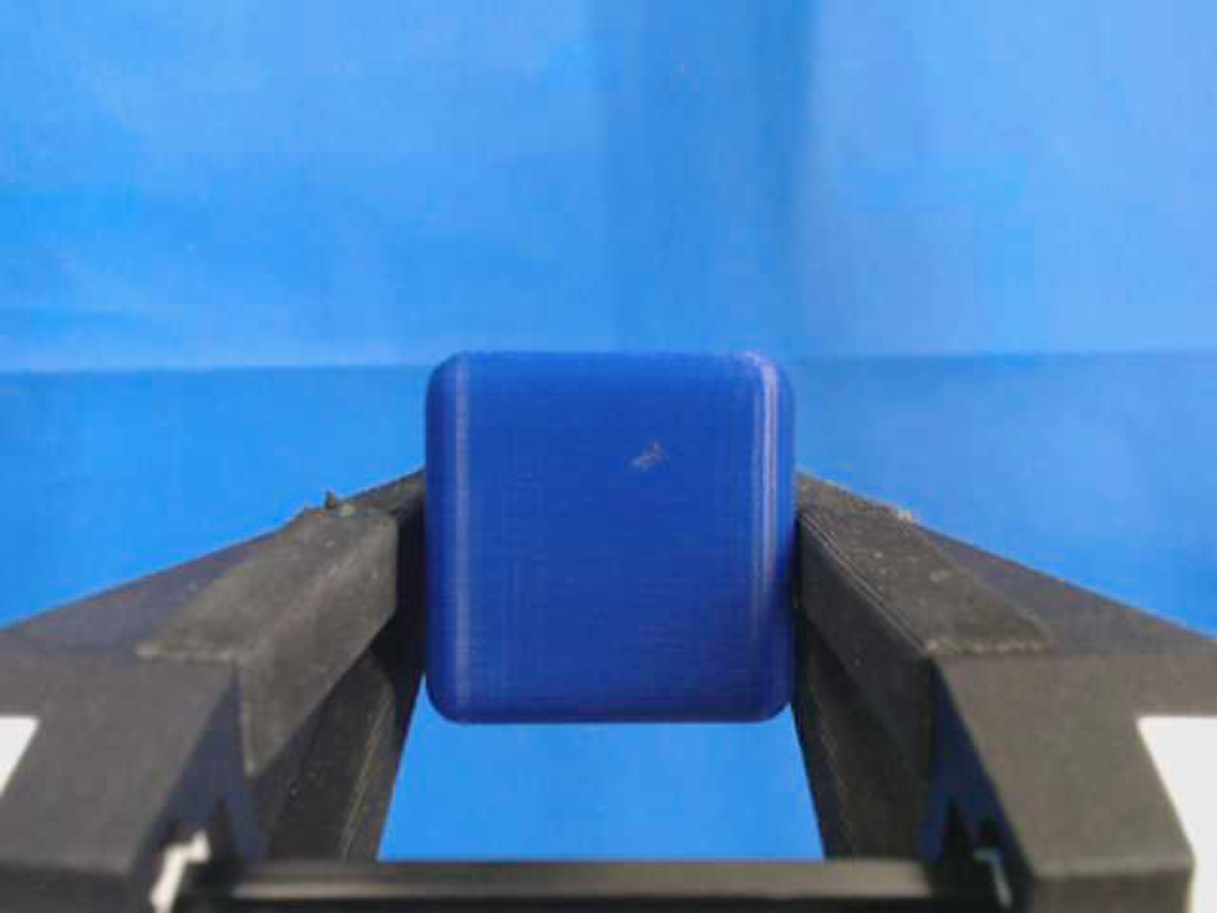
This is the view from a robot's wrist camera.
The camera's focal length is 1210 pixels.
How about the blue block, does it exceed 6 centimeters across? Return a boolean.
false
